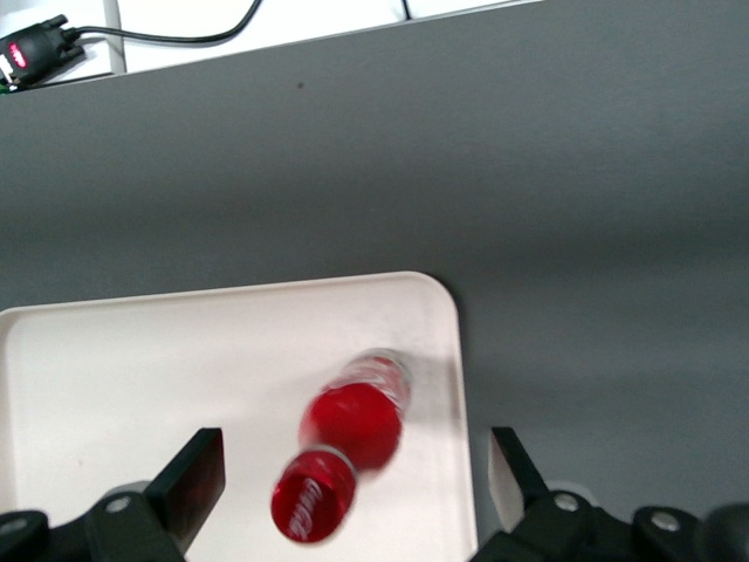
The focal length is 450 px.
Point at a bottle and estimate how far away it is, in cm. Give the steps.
Pixel: (352, 422)
Opposite edges: (303, 415), (375, 471)
Span in pixels = sqrt((375 - 303)**2 + (471 - 415)**2) = 91 px
Physical span ~ 4.6 cm
Distance = focal length * physical span / span in pixels = 450 * 4.6 / 91 = 22.7 cm
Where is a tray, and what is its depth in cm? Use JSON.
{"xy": [110, 383], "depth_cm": 35.1}
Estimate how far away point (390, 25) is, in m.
0.34
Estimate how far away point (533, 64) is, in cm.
32.8
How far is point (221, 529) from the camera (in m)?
0.34
